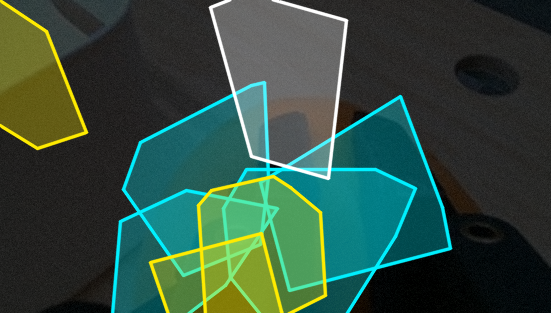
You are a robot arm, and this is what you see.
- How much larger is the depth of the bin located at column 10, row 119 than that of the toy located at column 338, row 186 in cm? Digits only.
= 7.8
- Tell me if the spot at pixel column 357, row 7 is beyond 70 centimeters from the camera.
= no
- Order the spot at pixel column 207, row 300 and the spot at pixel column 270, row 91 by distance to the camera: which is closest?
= spot at pixel column 207, row 300
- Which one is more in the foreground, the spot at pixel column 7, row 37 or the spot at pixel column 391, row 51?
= spot at pixel column 7, row 37
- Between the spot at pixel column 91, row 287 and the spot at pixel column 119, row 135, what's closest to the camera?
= spot at pixel column 119, row 135
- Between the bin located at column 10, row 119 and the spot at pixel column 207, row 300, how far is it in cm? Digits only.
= 14.7
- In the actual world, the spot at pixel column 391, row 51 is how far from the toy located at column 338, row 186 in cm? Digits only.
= 33.5
